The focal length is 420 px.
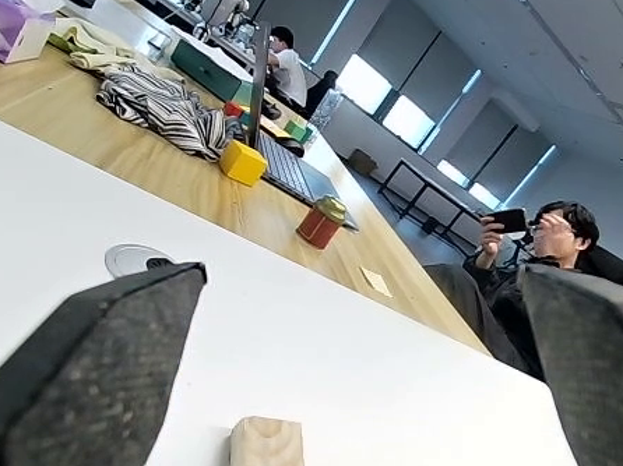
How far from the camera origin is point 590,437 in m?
0.06

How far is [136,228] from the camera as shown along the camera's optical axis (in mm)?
344

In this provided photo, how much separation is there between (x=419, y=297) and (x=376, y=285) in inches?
4.95

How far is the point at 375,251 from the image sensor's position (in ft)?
2.47

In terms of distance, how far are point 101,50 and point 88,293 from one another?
722 millimetres

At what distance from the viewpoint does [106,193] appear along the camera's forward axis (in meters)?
0.36

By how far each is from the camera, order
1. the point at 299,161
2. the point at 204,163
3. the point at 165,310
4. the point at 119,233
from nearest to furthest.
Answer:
the point at 165,310
the point at 119,233
the point at 204,163
the point at 299,161

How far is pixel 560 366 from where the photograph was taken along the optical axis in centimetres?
7.4

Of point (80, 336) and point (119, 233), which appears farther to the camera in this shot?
point (119, 233)

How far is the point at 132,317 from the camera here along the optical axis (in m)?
0.07

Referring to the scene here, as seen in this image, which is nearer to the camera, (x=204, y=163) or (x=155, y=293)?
(x=155, y=293)

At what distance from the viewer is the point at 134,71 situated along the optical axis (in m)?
0.63

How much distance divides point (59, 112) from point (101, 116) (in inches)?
2.31

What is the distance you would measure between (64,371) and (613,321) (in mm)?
76

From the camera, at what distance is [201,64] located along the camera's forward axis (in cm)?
99.8

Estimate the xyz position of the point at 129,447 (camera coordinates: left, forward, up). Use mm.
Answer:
(28, 69, -33)

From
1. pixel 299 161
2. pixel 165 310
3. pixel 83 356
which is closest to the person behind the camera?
pixel 83 356

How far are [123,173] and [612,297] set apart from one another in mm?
452

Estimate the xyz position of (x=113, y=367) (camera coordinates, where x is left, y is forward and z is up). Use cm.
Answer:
(2.9, 6.5, -2.0)

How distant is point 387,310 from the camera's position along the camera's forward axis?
0.53 m

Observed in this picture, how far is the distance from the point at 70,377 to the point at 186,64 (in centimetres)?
106.0

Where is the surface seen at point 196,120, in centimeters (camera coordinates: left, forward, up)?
(16.1, 61.5, 15.8)

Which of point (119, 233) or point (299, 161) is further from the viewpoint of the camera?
point (299, 161)
